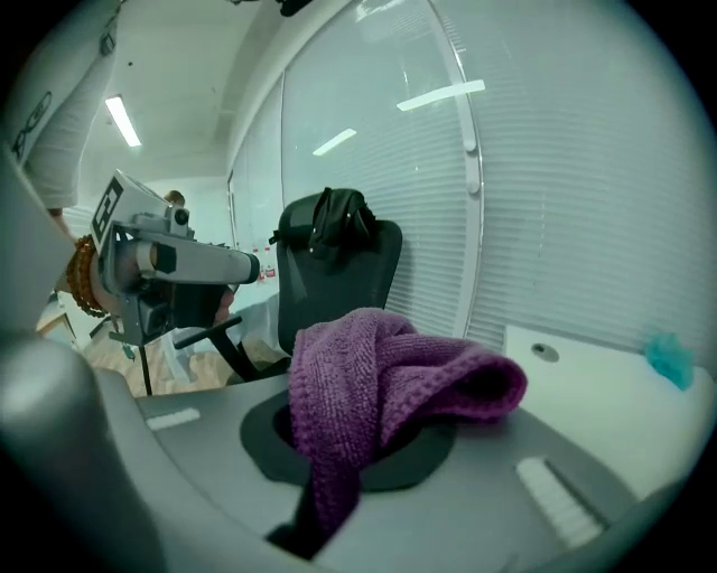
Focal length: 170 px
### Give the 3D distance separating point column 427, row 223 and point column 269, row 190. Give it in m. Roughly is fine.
~1.33 m

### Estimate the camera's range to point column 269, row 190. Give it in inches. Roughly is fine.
~49 in

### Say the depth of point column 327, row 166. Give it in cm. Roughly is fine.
~71 cm

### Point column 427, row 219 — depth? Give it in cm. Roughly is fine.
~48 cm

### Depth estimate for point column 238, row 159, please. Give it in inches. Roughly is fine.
~80 in

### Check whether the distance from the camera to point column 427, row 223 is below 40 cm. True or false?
false

